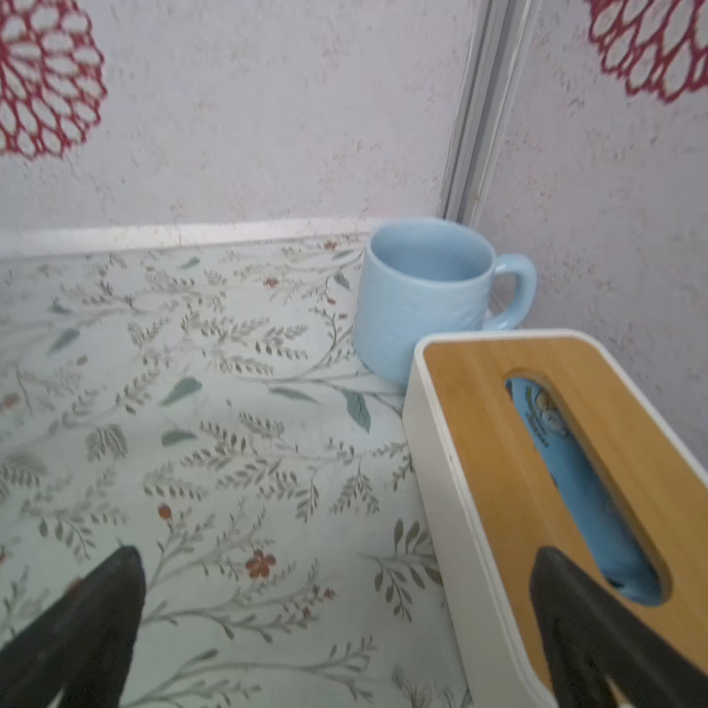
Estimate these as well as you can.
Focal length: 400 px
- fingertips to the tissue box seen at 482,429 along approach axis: 106 mm
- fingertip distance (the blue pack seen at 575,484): 177 mm
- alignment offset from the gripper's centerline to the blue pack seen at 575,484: Right 128 mm, down 71 mm
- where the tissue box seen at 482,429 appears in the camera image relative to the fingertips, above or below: Above
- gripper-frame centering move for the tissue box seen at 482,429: Right 74 mm, down 41 mm
